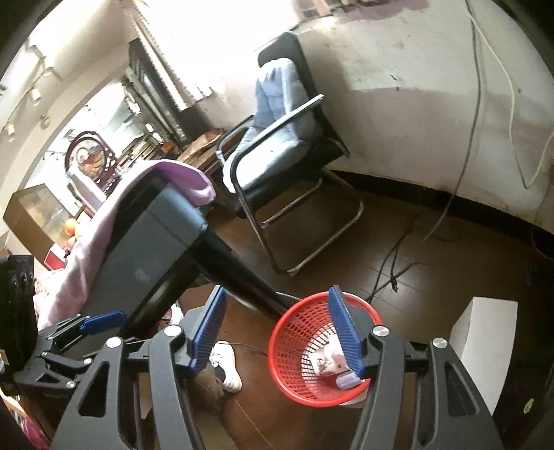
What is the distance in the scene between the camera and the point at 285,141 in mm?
722

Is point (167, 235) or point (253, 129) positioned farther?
point (253, 129)

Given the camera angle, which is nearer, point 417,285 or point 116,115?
point 417,285

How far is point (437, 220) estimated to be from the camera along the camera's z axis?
76.4 centimetres

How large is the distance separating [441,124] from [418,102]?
0.108 metres

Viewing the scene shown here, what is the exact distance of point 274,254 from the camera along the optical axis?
115.7 centimetres

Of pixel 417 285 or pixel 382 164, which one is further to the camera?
pixel 382 164

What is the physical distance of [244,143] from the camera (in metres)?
1.051

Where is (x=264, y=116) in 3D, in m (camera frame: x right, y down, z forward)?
(-0.074, -0.585, 0.931)

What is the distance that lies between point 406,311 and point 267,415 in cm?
65.5

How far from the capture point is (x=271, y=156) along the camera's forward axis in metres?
0.711

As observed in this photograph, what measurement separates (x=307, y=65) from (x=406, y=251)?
0.795m

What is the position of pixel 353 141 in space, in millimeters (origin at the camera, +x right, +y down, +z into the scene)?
(345, -437, 884)

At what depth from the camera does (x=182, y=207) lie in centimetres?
25.8

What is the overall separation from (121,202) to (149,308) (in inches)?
6.80

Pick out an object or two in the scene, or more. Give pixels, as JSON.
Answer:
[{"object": "chair", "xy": [277, 138]}]

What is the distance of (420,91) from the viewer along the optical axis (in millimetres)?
455

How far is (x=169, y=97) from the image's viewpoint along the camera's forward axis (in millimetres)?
1420
